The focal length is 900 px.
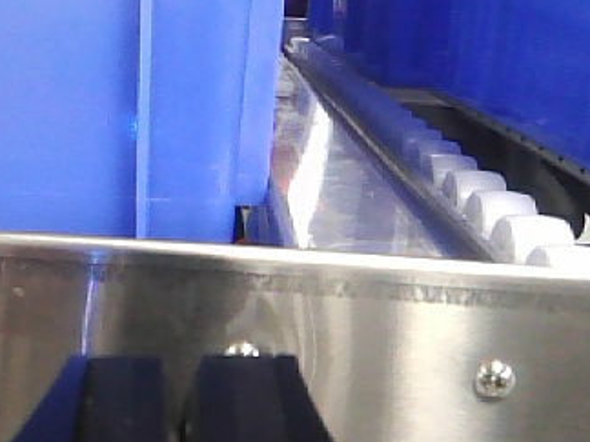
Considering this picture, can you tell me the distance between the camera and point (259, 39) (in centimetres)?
24.2

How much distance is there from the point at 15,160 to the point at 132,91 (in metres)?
0.04

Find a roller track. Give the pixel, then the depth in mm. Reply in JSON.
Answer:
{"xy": [478, 188], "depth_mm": 411}

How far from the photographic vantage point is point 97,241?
22.2cm

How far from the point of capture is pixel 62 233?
0.732 ft

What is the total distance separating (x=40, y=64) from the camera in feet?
0.74

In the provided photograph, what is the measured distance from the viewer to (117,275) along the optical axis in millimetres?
225

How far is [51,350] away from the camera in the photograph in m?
0.22

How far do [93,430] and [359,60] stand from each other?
2.182 feet

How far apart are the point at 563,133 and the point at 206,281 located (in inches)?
10.16

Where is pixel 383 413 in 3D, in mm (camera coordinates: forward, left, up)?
(228, -21, -46)

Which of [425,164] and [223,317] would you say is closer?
[223,317]

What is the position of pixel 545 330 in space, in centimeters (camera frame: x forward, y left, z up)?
(22.8, -5.8, -2.5)

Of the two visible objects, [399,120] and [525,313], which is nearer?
[525,313]

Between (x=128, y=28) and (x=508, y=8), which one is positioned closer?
(x=128, y=28)

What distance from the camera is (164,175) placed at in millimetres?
242

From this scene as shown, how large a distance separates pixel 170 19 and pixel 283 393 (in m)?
0.14

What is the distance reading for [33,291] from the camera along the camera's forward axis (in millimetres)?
224
